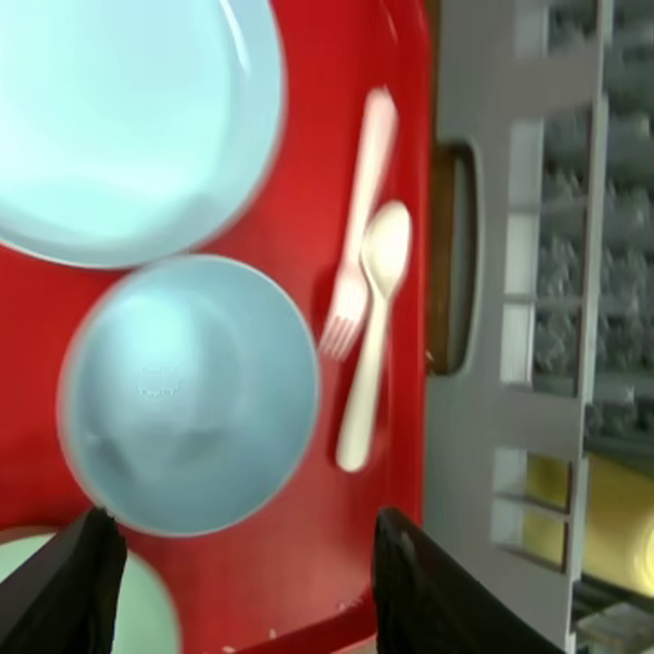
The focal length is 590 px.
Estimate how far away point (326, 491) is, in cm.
34.3
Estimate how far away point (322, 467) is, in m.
0.342
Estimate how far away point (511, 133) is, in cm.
33.7
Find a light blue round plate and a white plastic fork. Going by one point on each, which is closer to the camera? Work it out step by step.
Light blue round plate: pixel (75, 117), depth ~ 26.0 cm
White plastic fork: pixel (378, 126), depth ~ 34.0 cm
Depths: 26.0 < 34.0
Closer: light blue round plate
